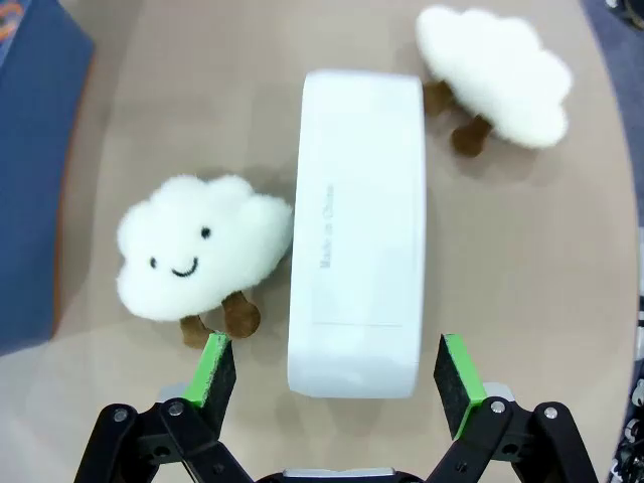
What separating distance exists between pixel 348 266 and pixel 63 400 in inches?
9.50

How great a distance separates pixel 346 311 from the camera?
12.4 centimetres

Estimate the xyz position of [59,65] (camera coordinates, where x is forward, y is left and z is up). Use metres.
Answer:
(0.187, 0.188, 0.130)

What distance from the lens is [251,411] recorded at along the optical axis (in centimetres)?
19.3

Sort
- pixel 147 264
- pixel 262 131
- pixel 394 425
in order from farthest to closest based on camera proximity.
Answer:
pixel 262 131, pixel 394 425, pixel 147 264

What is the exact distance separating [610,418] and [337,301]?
0.221 meters

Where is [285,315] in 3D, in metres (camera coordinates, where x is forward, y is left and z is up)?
(0.196, 0.020, -0.037)

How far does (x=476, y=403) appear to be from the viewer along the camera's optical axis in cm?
9.5

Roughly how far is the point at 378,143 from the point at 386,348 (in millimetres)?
73

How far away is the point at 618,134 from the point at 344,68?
0.655 ft

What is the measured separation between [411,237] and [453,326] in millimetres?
89

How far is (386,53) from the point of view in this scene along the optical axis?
0.205 metres

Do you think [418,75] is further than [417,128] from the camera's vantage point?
Yes

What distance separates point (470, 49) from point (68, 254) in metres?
0.285

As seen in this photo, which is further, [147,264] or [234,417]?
[234,417]

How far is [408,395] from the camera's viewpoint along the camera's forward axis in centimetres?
12.2

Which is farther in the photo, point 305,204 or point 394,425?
point 394,425

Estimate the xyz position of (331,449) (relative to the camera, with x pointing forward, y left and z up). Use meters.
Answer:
(0.187, -0.005, -0.115)

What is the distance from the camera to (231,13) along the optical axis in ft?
0.716

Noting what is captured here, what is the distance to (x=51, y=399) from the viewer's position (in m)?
0.205

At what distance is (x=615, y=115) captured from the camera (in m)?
0.189

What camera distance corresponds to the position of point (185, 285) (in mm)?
160

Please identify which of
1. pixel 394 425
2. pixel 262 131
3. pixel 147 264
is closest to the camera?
pixel 147 264
